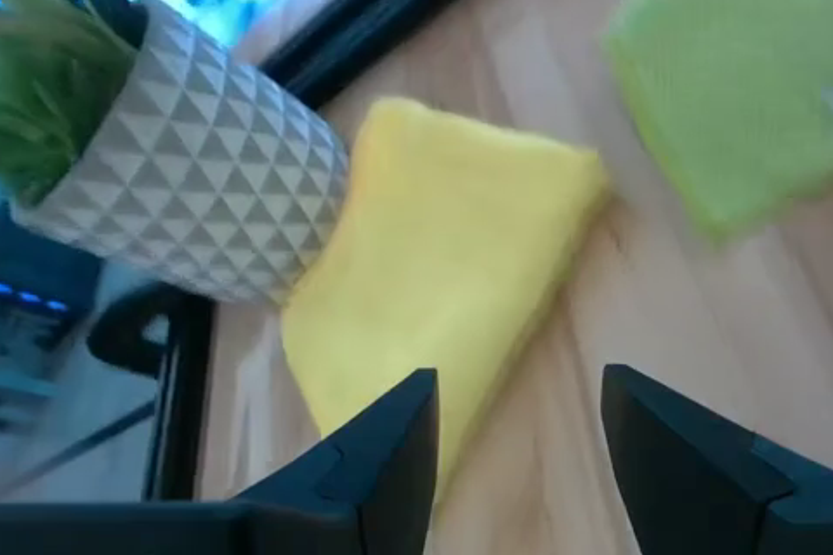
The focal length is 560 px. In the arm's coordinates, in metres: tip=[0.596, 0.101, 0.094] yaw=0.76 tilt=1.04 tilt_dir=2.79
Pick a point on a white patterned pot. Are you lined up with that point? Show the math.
White patterned pot: pixel (200, 193)
Where the gripper would land if lowered vertically: (677, 474)
Error right in the picture: about -0.172 m
Error up in the picture: about 0.140 m
Picture right, in the arm's axes = (cos(yaw), sin(yaw)) = (cos(0.76), sin(0.76)) = (0.725, 0.689)
Picture up, in the arm's axes = (-sin(yaw), cos(yaw)) = (-0.689, 0.725)
Move = error right * picture right + error up * picture up = -0.172 * (0.725, 0.689) + 0.140 * (-0.689, 0.725) = (-0.221, -0.017) m
New position = tip + move = (0.596, 0.101) + (-0.221, -0.017) = (0.375, 0.084) m
Length of the move = sqrt((-0.221)^2 + (-0.017)^2) = 0.222 m
Lined up (within 0.02 m)? 0.222 >= 0.02, so no
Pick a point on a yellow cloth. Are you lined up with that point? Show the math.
Yellow cloth: pixel (427, 288)
Where the gripper would land if lowered vertically: (677, 474)
Error right in the picture: about -0.083 m
Error up in the picture: about 0.084 m
Picture right, in the arm's axes = (cos(yaw), sin(yaw)) = (cos(0.76), sin(0.76)) = (0.725, 0.689)
Picture up, in the arm's axes = (-sin(yaw), cos(yaw)) = (-0.689, 0.725)
Move = error right * picture right + error up * picture up = -0.083 * (0.725, 0.689) + 0.084 * (-0.689, 0.725) = (-0.118, 0.004) m
New position = tip + move = (0.596, 0.101) + (-0.118, 0.004) = (0.478, 0.105) m
Length of the move = sqrt((-0.118)^2 + 0.004^2) = 0.118 m
Lined up (within 0.02 m)? 0.118 >= 0.02, so no
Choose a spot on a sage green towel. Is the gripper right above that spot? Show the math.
Sage green towel: pixel (790, 73)
Where the gripper would land if lowered vertically: (677, 474)
Error right in the picture: about 0.068 m
Error up in the picture: about 0.121 m
Picture right, in the arm's axes = (cos(yaw), sin(yaw)) = (cos(0.76), sin(0.76)) = (0.725, 0.689)
Picture up, in the arm's axes = (-sin(yaw), cos(yaw)) = (-0.689, 0.725)
Move = error right * picture right + error up * picture up = 0.068 * (0.725, 0.689) + 0.121 * (-0.689, 0.725) = (-0.034, 0.135) m
New position = tip + move = (0.596, 0.101) + (-0.034, 0.135) = (0.562, 0.236) m
Length of the move = sqrt((-0.034)^2 + 0.135^2) = 0.139 m
Lined up (within 0.02 m)? 0.139 >= 0.02, so no
